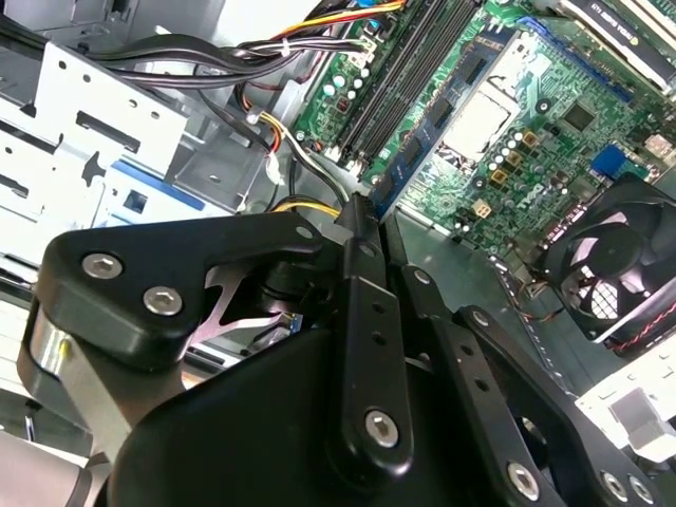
Is it the stick at column 421, row 144 or pixel column 580, row 198 that's closer to the camera? If it isn't there, say none. Answer: stick at column 421, row 144
Find the motherboard and give the pixel. If it isn't there, say none. Answer: column 549, row 115
How far back from the lens is pixel column 351, row 318? (Unit: cm) Just the number. Answer: 8.5
